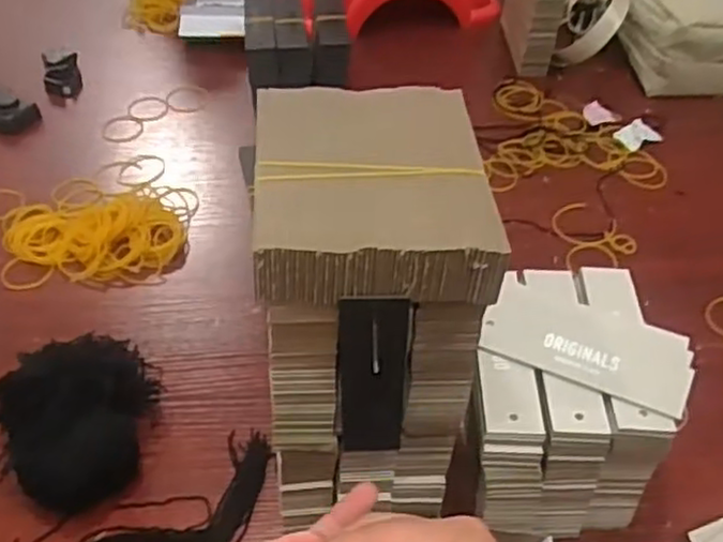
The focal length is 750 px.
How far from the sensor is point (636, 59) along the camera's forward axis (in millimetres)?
860

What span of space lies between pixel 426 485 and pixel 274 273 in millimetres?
200

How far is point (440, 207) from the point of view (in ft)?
1.090

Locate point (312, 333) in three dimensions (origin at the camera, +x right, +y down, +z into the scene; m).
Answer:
(-0.023, 0.029, 0.351)

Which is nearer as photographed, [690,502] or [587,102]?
[690,502]

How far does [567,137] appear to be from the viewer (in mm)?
787

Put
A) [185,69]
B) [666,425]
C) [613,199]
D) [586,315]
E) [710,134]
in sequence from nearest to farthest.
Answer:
[666,425]
[586,315]
[613,199]
[710,134]
[185,69]

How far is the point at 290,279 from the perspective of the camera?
0.325 m

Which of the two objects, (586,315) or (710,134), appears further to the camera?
(710,134)

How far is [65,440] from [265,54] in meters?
0.457

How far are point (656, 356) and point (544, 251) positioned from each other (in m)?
0.241

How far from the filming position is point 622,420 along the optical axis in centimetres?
41.8

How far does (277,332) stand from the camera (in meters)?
0.349

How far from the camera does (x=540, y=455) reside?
0.422 meters

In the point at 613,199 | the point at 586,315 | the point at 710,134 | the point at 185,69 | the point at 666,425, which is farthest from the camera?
the point at 185,69

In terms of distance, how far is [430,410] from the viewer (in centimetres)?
39.6

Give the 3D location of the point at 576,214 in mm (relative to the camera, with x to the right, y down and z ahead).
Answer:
(201, -52, 703)

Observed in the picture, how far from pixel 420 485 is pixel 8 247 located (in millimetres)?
429

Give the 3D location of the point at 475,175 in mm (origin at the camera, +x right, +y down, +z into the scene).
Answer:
(53, -45, 349)

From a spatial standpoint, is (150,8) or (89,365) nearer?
(89,365)

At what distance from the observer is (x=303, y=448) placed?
0.406 meters

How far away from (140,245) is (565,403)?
396mm

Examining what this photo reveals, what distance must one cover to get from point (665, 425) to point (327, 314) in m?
0.208
